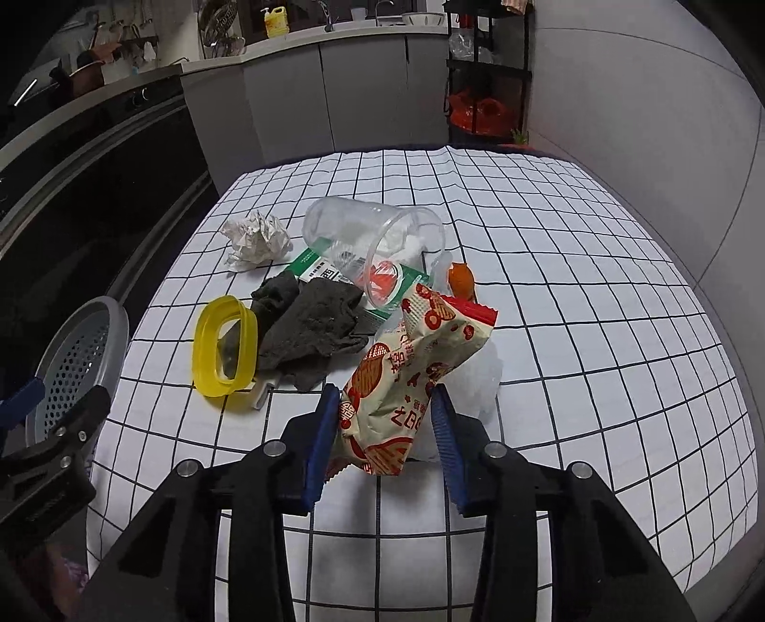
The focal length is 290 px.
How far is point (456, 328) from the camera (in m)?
0.104
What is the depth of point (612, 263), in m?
0.256
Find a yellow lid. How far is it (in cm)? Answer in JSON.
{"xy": [224, 309], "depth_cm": 20.5}
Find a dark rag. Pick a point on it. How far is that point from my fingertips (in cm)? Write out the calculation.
Where the fingertips would meet: pixel (386, 407), depth ≈ 12.9 cm
Dark rag: pixel (314, 329), depth ≈ 19.7 cm
Forward = object depth - fingertip depth = 19.7 - 12.9 = 6.8 cm
Right of the fingertips ≈ -4.8 cm
Down from the fingertips ≈ -3.5 cm
Straight-line distance = sqrt(forward^2 + right^2 + down^2) = sqrt(6.8^2 + (-4.8)^2 + (-3.5)^2) = 9.0 cm
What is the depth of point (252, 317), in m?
0.184
